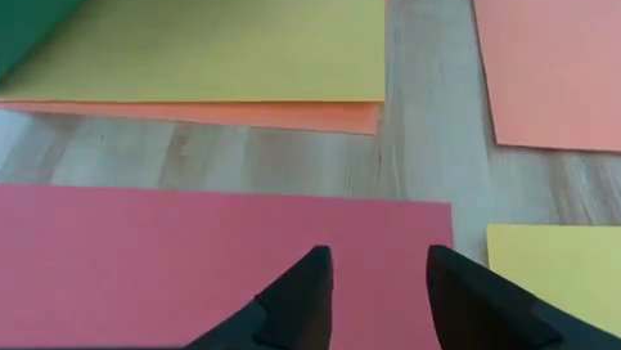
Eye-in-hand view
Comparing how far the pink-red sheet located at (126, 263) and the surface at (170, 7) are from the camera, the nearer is the pink-red sheet located at (126, 263).
